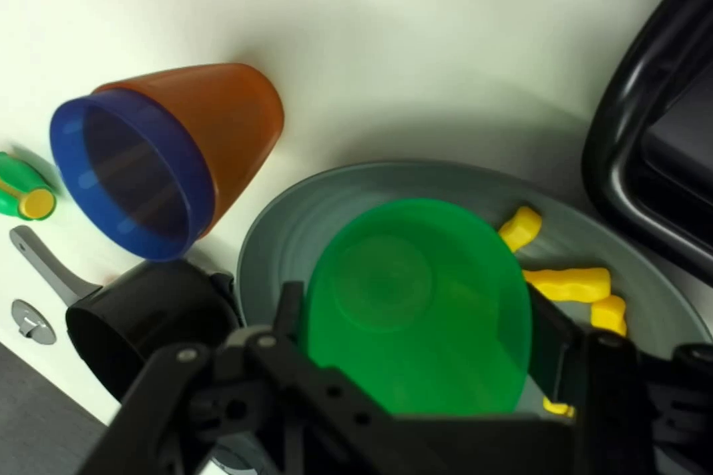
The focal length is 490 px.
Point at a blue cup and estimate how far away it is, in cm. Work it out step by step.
Location: (185, 161)
Endpoints: (70, 100), (196, 238)
Apparent size = √((196 - 70)² + (238 - 100)²) = 187 px
Actual size ≈ 7.2 cm
Distance from the camera = focal length · actual size / apparent size = 490 · 7.2 / 187 = 18.9 cm
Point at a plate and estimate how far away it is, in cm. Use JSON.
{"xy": [294, 247], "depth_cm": 29.7}
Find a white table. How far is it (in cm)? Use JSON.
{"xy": [401, 40], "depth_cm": 20.8}
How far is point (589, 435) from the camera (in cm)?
8.1
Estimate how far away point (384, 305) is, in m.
0.180
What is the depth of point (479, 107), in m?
0.208
